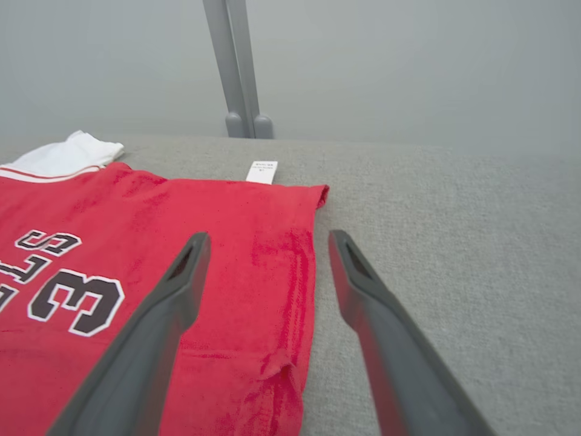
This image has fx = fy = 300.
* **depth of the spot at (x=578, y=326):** 210 mm.
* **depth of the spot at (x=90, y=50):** 605 mm.
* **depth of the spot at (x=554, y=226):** 267 mm.
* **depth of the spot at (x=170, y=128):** 728 mm.
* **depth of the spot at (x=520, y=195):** 293 mm.
